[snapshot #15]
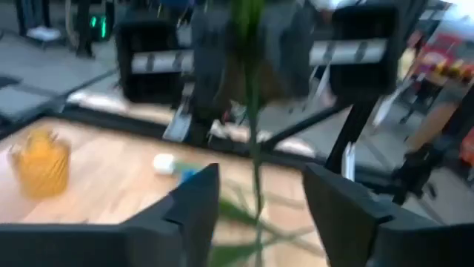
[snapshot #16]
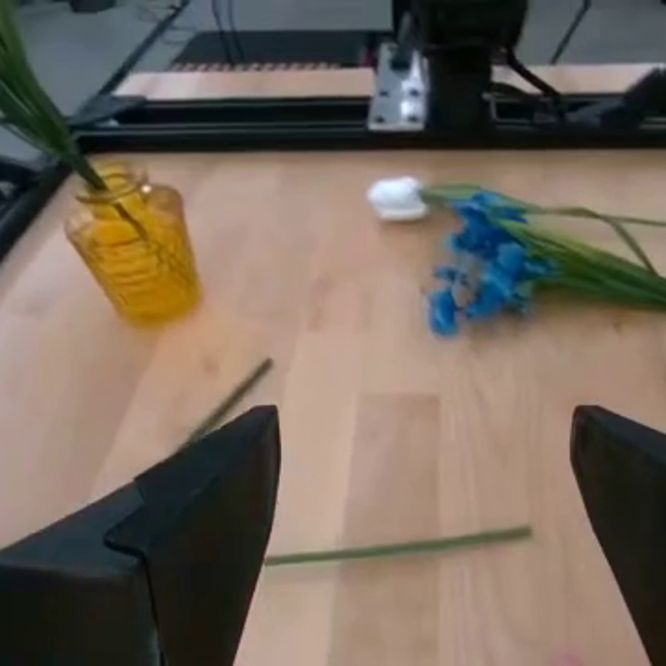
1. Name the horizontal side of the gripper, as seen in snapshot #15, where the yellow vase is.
left
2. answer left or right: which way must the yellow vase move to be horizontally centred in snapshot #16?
right
